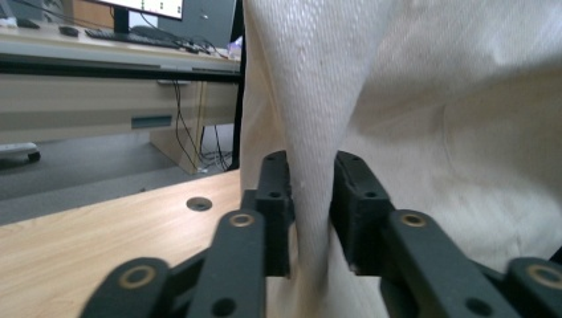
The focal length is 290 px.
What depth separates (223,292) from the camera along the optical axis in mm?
50

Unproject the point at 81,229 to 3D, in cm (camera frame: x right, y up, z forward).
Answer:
(-30.1, -10.9, 43.2)

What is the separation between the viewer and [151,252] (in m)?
0.422

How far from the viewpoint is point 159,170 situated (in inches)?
70.80

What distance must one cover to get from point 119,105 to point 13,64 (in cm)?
56.7

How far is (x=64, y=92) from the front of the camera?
3.878ft

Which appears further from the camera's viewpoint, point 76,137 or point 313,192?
point 76,137

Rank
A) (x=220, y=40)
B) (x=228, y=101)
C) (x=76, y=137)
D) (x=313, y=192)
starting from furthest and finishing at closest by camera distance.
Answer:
(x=220, y=40), (x=228, y=101), (x=76, y=137), (x=313, y=192)

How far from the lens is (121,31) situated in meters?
1.631

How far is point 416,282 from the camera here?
0.055 metres

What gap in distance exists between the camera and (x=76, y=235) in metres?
0.421

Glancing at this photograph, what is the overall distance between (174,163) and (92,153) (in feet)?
1.656

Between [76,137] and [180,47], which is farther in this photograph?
[180,47]

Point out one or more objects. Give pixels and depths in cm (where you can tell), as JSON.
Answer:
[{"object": "fabric", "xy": [312, 199], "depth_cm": 8.8}, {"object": "monitor", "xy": [153, 5]}]

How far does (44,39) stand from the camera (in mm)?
1046

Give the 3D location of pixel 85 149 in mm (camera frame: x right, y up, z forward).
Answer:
(-1252, 60, 1837)

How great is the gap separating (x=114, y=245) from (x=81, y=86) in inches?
43.13

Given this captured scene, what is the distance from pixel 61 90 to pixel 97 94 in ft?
0.434
